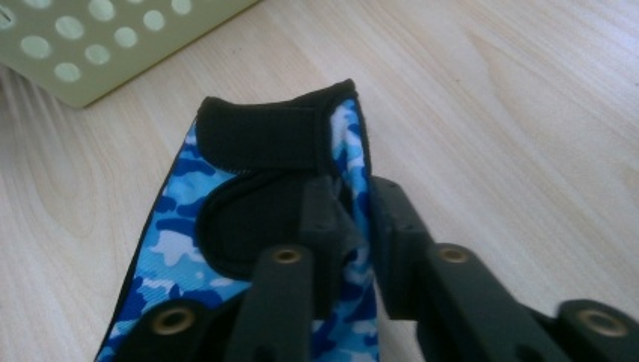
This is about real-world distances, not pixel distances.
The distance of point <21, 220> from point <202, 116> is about 10.7 cm.
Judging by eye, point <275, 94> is 15.7 cm from the camera.
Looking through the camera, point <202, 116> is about 11.7 cm away.
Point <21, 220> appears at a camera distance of 14.8 cm.
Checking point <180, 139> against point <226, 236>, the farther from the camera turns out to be point <180, 139>.
